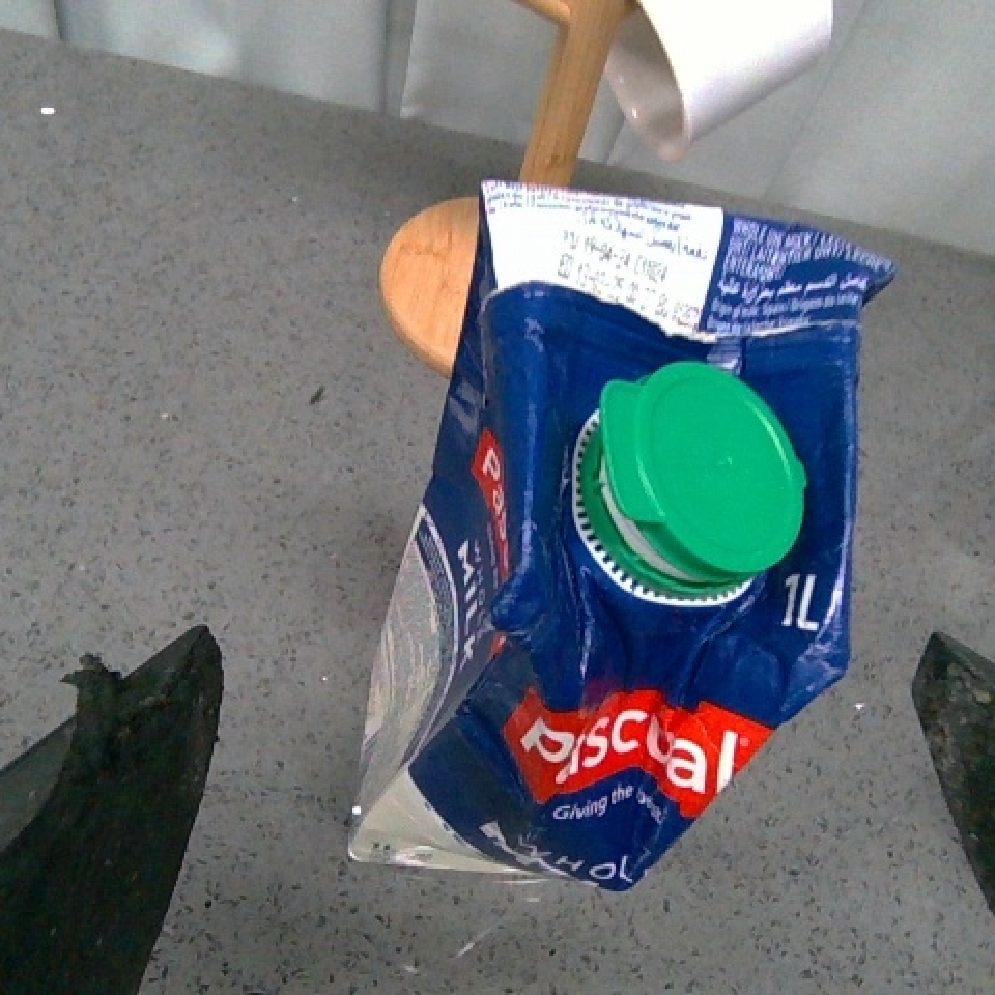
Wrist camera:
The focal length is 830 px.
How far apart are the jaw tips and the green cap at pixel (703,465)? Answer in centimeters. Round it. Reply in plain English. That's about 3 centimetres.
